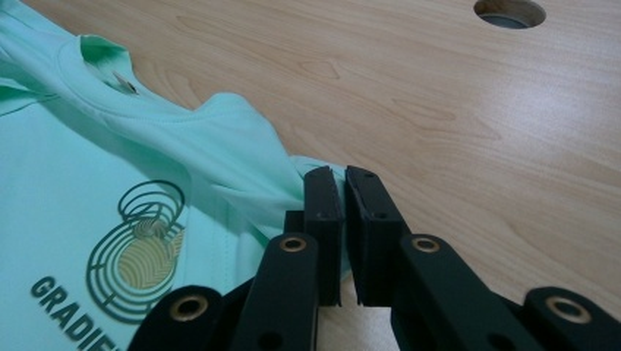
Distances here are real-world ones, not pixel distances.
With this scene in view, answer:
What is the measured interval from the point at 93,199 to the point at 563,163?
231 millimetres

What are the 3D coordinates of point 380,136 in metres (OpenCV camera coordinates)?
(0.037, -0.021, 0.170)

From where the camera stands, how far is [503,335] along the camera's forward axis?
47mm

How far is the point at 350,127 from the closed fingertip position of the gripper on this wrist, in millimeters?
72

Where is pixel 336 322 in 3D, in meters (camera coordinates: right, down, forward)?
(0.010, 0.056, 0.119)

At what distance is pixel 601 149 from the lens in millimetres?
157

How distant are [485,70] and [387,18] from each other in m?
0.083

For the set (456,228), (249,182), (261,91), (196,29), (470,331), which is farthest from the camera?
(196,29)

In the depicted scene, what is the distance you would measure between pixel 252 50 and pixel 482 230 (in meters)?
0.181

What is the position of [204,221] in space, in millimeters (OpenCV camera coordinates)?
(-44, 19, 132)

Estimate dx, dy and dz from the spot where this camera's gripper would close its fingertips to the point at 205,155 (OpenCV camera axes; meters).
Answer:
(-0.049, -0.014, 0.009)

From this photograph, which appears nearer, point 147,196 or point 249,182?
point 249,182

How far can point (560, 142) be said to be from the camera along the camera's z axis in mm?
161

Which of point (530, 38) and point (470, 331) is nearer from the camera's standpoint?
point (470, 331)

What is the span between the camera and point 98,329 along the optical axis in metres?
0.121

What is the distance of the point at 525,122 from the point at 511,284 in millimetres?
93

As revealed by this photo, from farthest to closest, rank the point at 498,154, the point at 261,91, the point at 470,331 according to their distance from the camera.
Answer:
the point at 261,91
the point at 498,154
the point at 470,331

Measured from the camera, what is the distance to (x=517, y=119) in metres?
0.172

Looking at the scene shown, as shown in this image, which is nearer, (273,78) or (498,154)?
(498,154)

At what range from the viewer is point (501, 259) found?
12.9 centimetres

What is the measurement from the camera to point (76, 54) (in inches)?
6.80

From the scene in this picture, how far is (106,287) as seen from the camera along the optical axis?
130 millimetres

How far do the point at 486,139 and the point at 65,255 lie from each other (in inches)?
8.25

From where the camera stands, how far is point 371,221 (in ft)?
0.240

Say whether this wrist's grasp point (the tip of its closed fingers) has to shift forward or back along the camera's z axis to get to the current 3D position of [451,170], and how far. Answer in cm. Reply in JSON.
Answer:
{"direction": "forward", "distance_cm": 4.3}

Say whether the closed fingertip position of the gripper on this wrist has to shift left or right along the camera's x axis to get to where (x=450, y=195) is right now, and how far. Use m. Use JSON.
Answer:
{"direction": "right", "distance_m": 0.056}

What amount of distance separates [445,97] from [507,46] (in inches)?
2.71
